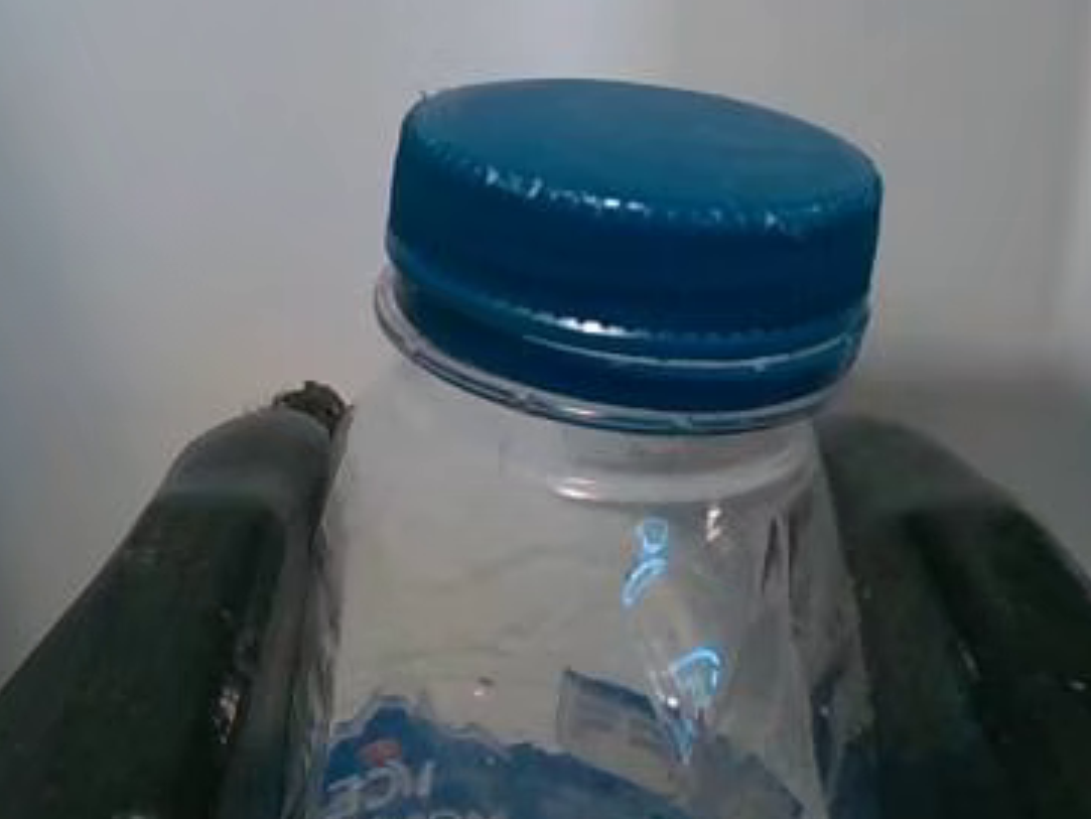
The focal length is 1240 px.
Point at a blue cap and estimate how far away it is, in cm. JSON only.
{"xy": [639, 234], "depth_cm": 6.6}
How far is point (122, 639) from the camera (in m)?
0.066
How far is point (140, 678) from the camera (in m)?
0.064
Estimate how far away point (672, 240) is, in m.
0.066
